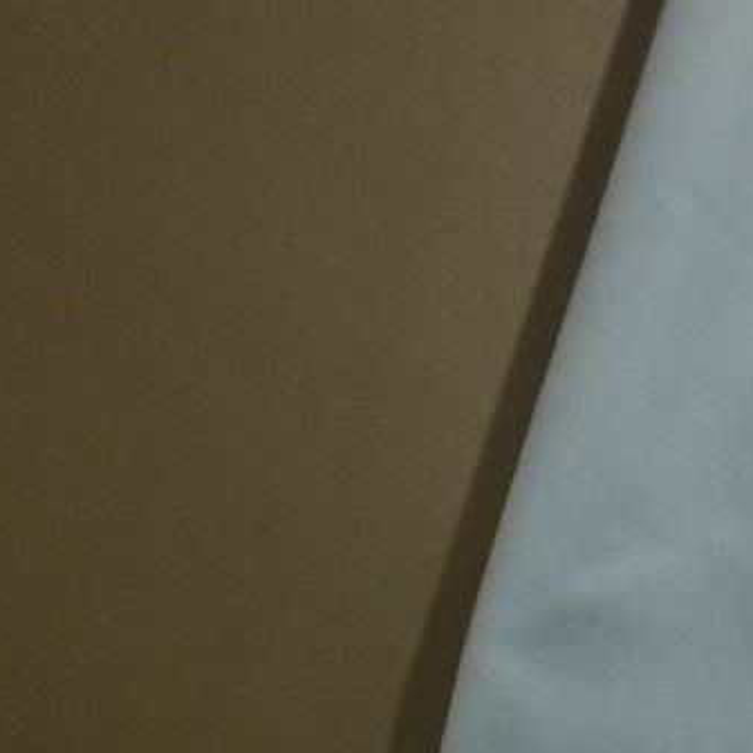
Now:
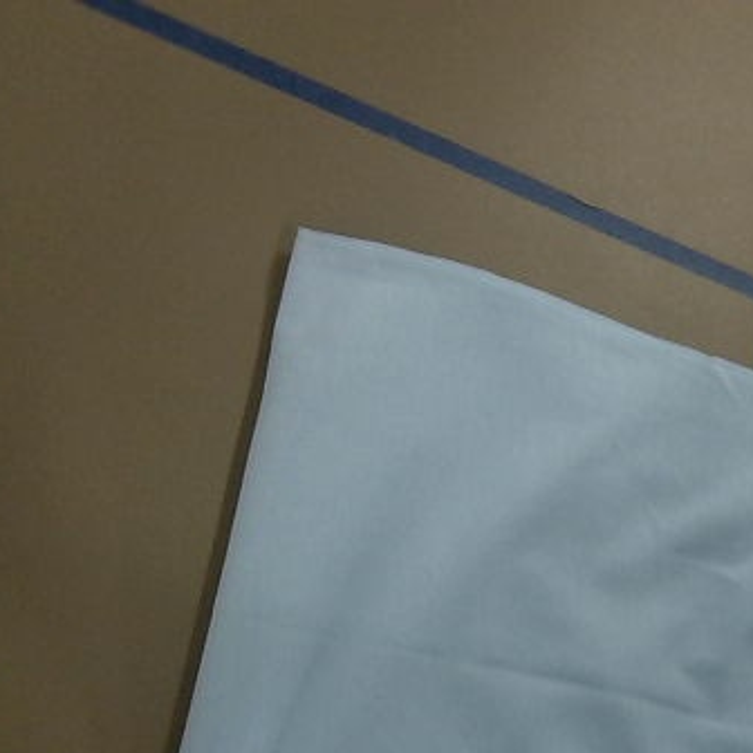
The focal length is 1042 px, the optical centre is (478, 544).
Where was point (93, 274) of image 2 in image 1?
out of view
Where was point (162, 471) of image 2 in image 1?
out of view
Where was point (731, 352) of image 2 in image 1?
out of view
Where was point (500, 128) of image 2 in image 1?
out of view
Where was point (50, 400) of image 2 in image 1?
out of view
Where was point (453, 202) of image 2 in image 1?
out of view
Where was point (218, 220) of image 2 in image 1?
out of view
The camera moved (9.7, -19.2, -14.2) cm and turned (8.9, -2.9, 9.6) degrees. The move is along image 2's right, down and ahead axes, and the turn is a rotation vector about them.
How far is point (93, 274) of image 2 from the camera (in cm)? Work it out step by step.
In image 1: out of view, so can't triangulate
Depth by eye ≈ 32.1 cm
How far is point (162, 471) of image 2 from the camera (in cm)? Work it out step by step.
In image 1: out of view, so can't triangulate
Depth by eye ≈ 31.9 cm
